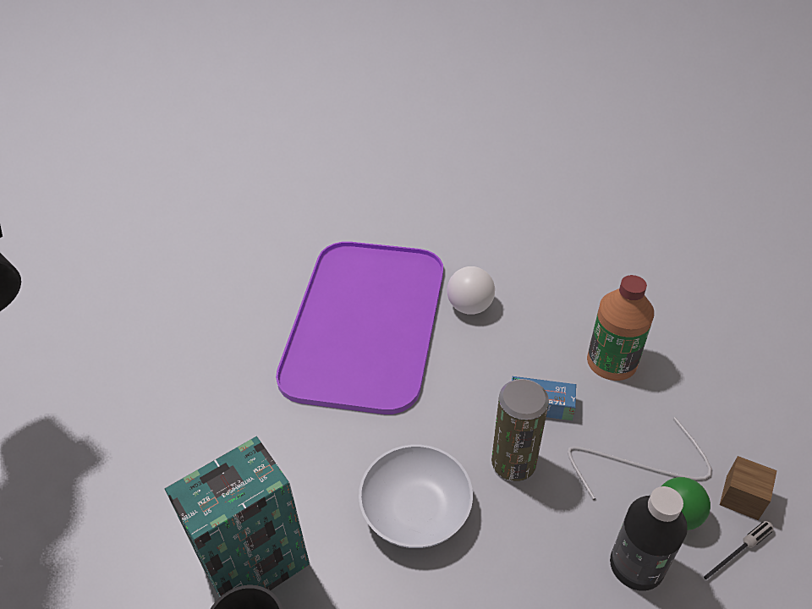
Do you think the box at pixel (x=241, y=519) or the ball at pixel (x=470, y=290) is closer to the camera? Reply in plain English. Comparing the box at pixel (x=241, y=519) and the ball at pixel (x=470, y=290), the smaller distance from the camera belongs to the box.
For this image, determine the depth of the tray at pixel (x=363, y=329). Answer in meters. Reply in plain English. The tray at pixel (x=363, y=329) appears at a camera distance of 1.060m.
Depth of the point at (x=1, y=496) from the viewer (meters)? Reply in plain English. The point at (x=1, y=496) has a depth from the camera of 0.896m.
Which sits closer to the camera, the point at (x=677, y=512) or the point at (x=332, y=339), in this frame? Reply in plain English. Comparing the point at (x=677, y=512) and the point at (x=332, y=339), the smaller distance from the camera belongs to the point at (x=677, y=512).
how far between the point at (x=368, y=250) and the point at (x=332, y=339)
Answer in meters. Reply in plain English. A straight line from the point at (x=368, y=250) to the point at (x=332, y=339) would be 0.183m long.
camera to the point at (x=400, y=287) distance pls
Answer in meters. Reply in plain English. The depth of the point at (x=400, y=287) is 1.115m.
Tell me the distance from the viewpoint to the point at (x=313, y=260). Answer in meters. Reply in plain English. From the viewpoint of this photo, the point at (x=313, y=260) is 1.162m away.
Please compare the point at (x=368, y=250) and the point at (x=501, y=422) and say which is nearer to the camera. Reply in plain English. When the point at (x=368, y=250) and the point at (x=501, y=422) are compared by distance to the camera, the closer is the point at (x=501, y=422).
